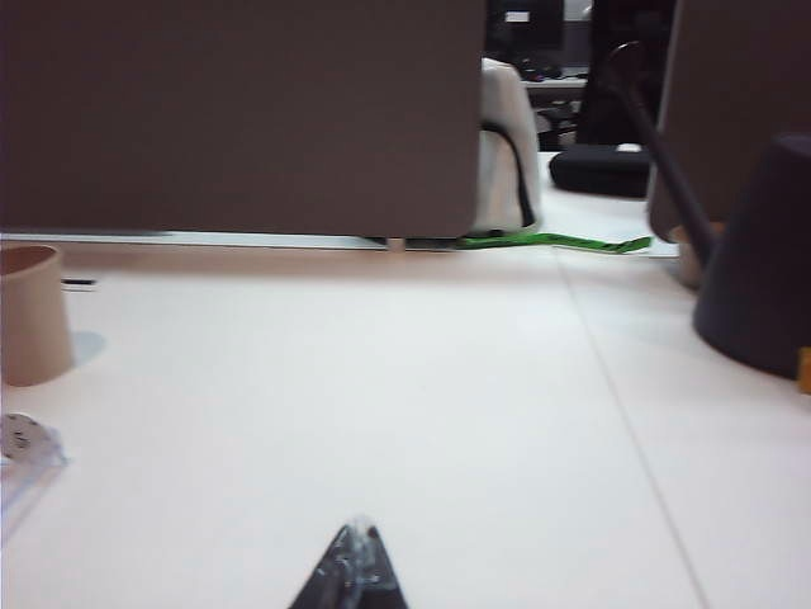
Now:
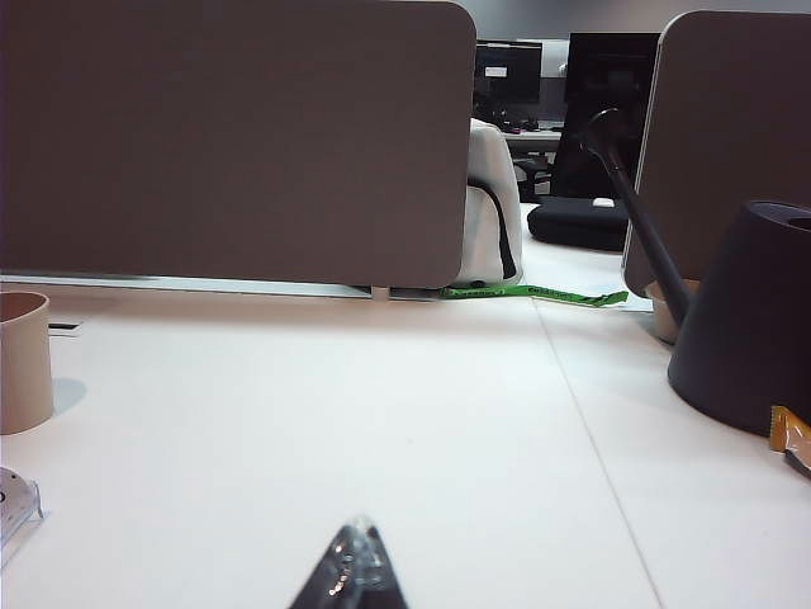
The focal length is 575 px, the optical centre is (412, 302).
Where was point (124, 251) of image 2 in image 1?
[139, 207]
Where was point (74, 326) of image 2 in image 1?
[92, 282]
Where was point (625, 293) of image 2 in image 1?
[648, 239]
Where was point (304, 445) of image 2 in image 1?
[319, 393]
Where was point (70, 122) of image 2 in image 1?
[77, 75]
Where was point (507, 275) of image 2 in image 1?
[526, 224]
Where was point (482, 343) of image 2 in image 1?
[499, 292]
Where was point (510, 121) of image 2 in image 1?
[532, 68]
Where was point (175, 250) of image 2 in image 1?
[189, 205]
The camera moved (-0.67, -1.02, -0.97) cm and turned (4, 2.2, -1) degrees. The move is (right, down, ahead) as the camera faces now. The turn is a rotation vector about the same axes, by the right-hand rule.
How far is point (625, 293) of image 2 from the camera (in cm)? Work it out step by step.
Match in image 1: (648, 239)
Lens distortion: small
With the camera's turn undone = (648, 239) rotated by (-4, -2.2, 1) degrees = (622, 284)
Parallax in y = 284 - 293 = -9 px, too small to triangulate
Depth by eye: about 73.8 cm
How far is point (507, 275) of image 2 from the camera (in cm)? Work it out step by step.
Match in image 1: (526, 224)
Lens distortion: small
With the camera's turn undone = (526, 224) rotated by (-4, -2.2, 1) degrees = (503, 267)
Parallax in y = 267 - 275 = -8 px, too small to triangulate
Depth by eye: about 78.0 cm
